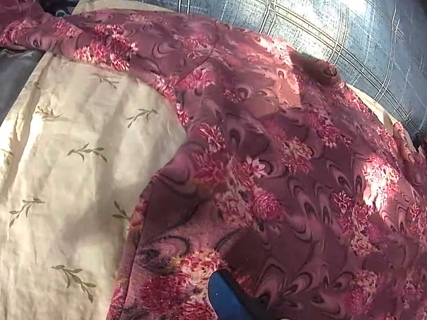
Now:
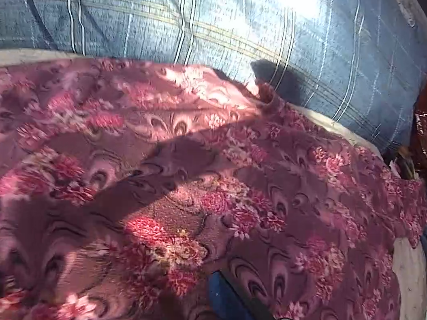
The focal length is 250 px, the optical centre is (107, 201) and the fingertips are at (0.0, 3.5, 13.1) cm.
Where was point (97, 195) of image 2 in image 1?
[244, 100]
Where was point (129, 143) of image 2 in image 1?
[253, 77]
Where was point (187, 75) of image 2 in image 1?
[275, 45]
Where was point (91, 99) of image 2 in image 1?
[218, 44]
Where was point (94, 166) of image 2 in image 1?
[237, 85]
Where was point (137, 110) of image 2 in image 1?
[247, 61]
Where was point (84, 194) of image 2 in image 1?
[236, 98]
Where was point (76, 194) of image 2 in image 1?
[232, 96]
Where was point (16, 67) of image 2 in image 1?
[141, 11]
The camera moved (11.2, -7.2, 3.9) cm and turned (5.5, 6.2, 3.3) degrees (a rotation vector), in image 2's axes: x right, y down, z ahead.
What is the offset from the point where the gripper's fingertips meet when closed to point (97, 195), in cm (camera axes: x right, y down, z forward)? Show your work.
In image 1: (244, 100)
Lens distortion: too large to triangulate
Depth by eye ≈ 16.0 cm
Right of the camera = (x - centre x) · depth / focal length = (97 - 107) · 16.0 / 250 = -0.6 cm
Down from the camera = (y - centre y) · depth / focal length = (195 - 201) · 16.0 / 250 = -0.4 cm
Offset = (right, down, depth) - fingertips = (-0.6, -0.4, 16.0) - (0.0, 3.5, 13.1) = (-0.6, -3.9, 2.9) cm
Would the fingertips close on that exact spot? no
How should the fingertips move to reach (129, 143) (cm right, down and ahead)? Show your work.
In image 1: (253, 77)
Lens distortion: too large to triangulate
Depth by eye ≈ 18.7 cm
Right of the camera ≈ 1.7 cm
Down from the camera ≈ -4.5 cm
Offset = (right, down, depth) - fingertips = (1.7, -4.5, 18.7) - (0.0, 3.5, 13.1) = (1.7, -8.0, 5.6) cm
Would the fingertips close on that exact spot? no
